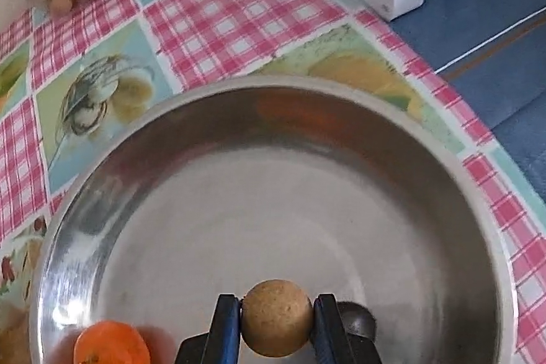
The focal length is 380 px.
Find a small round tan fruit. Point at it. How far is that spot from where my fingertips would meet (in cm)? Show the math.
Where the fingertips would meet: at (274, 313), depth ≈ 12.9 cm
Small round tan fruit: at (278, 315), depth ≈ 11.5 cm
Forward = object depth - fingertip depth = 11.5 - 12.9 = -1.4 cm
Right of the fingertips ≈ 0.1 cm
Down from the fingertips ≈ -0.3 cm
Straight-line distance = sqrt(forward^2 + right^2 + down^2) = sqrt((-1.4)^2 + 0.1^2 + (-0.3)^2) = 1.4 cm
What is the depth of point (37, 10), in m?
0.358
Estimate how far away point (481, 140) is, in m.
0.183
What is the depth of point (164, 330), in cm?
19.1
